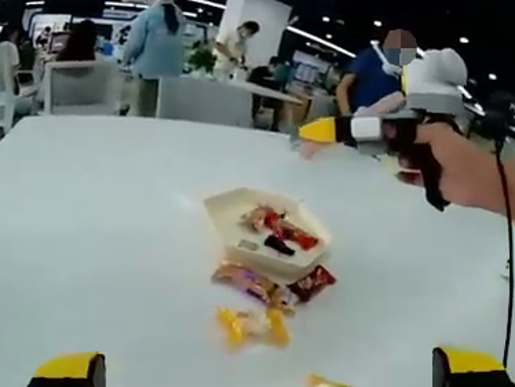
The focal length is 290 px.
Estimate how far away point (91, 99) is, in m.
1.438
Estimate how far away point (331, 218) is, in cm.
61.2
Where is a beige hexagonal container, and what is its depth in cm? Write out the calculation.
Location: (226, 207)
Endpoints: (206, 204), (323, 257)
Apparent size = sqrt((323 - 206)^2 + (257 - 204)^2) = 128 px
True size: about 20.0 cm
Distance = focal length * true size / apparent size = 290 * 20.0 / 128 = 45.3 cm
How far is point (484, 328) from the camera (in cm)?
39.8
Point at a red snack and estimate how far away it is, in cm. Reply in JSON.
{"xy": [321, 277], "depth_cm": 40.7}
